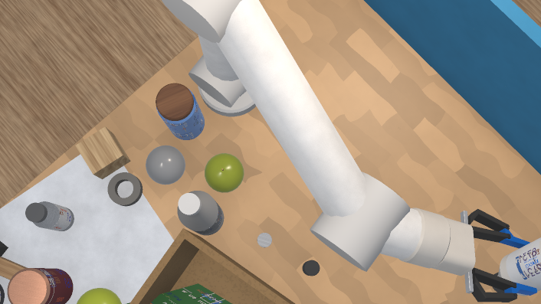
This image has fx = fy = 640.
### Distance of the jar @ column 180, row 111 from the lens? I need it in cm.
Approximately 97.8 cm

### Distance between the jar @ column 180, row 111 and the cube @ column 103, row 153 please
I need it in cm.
Approximately 17.6 cm

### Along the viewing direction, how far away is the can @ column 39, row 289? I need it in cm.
Approximately 95.9 cm

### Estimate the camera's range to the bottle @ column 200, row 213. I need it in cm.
Approximately 90.6 cm

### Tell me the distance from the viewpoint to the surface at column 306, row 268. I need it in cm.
Approximately 101.4 cm

